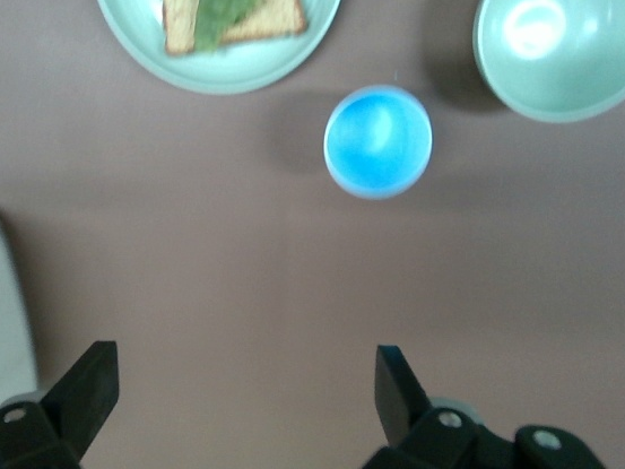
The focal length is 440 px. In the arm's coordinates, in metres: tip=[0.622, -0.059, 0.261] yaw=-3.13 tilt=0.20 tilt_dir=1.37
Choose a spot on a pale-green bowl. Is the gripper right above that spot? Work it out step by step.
Pale-green bowl: pixel (554, 23)
Spot straight below the gripper: (275, 190)
Gap right in the picture ≈ 0.226 m
Gap up in the picture ≈ 0.141 m
Picture right, in the arm's axes = (cos(yaw), sin(yaw)) = (cos(-3.13), sin(-3.13)) = (-1.000, -0.012)
Picture up, in the arm's axes = (-sin(yaw), cos(yaw)) = (0.012, -1.000)
Move = gap right × picture right + gap up × picture up = 0.226 × (-1.000, -0.012) + 0.141 × (0.012, -1.000) = (-0.224, -0.144) m
Goal = tip + move = (0.622, -0.059) + (-0.224, -0.144) = (0.398, -0.203) m
Length of the move = √((-0.224)² + (-0.144)²) = 0.266 m
Lined up (within 0.02 m)? 0.266 ≥ 0.02, so no
